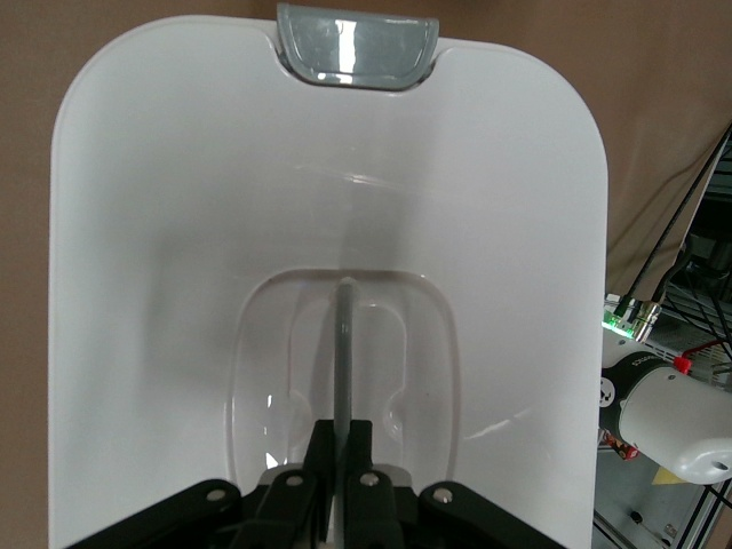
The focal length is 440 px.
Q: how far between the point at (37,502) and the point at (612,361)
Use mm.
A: 658
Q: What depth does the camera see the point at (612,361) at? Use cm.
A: 56.5
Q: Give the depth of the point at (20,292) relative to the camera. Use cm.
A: 36.9
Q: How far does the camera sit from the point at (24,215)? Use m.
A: 0.355
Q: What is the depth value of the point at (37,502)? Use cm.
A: 42.6
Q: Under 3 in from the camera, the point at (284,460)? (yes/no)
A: No
